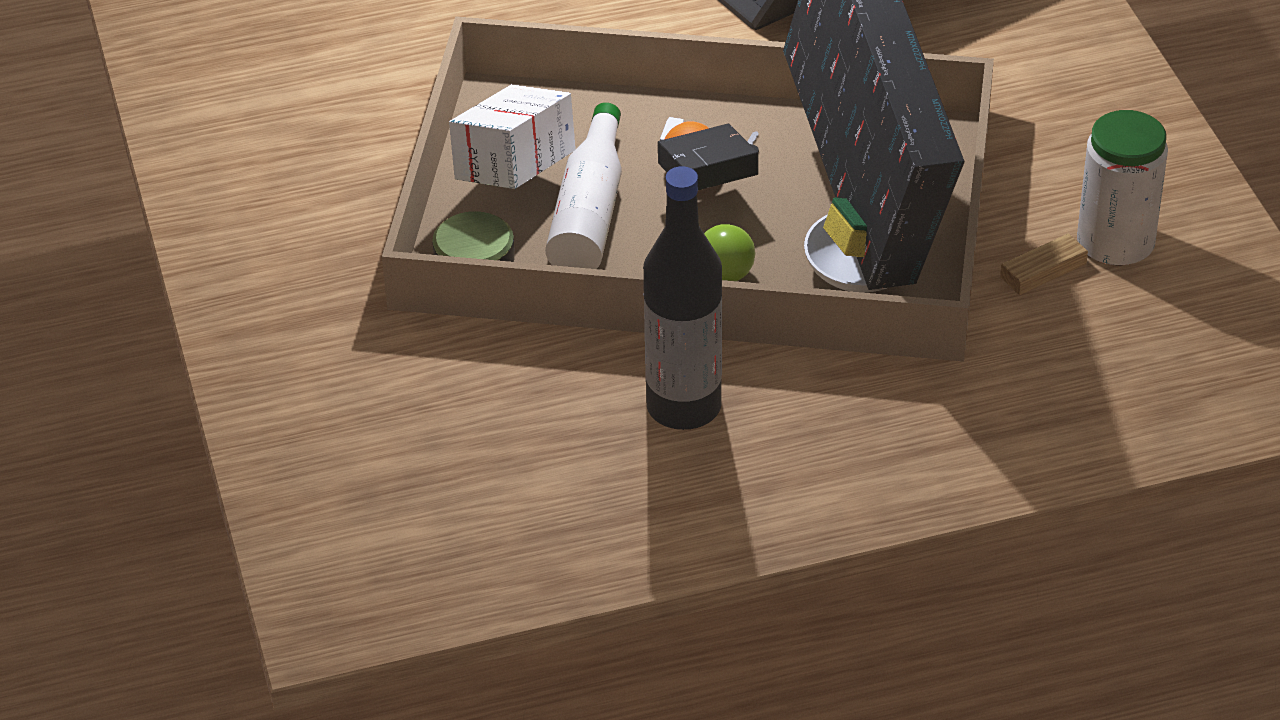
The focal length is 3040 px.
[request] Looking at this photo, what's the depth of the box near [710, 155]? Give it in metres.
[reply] Around 3.20 m.
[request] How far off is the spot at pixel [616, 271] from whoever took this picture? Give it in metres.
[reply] It's about 3.09 m away.
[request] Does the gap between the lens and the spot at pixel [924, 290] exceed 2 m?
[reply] Yes.
